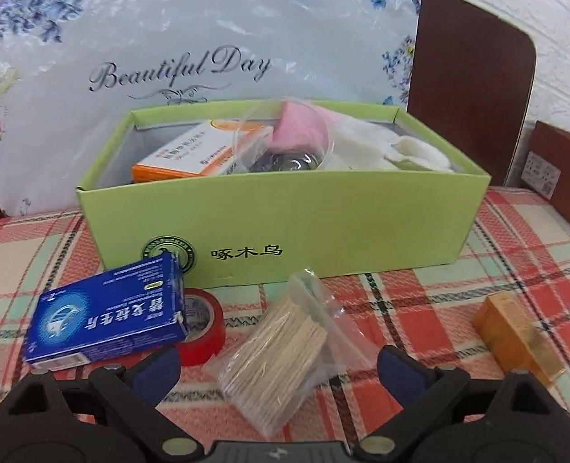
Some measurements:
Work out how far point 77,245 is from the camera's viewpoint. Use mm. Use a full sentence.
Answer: Relative to the camera, point 77,245 sits at a depth of 258 millimeters.
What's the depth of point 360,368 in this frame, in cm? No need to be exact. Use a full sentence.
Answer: Looking through the camera, point 360,368 is about 19 centimeters away.
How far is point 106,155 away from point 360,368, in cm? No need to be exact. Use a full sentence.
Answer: Point 360,368 lies at a distance from point 106,155 of about 22 centimeters.
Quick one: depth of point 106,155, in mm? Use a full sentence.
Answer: The estimated depth of point 106,155 from the camera is 210 millimeters.
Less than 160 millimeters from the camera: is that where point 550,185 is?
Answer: Nope.
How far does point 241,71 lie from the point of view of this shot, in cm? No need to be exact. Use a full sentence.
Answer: Point 241,71 lies at roughly 29 centimeters from the camera.
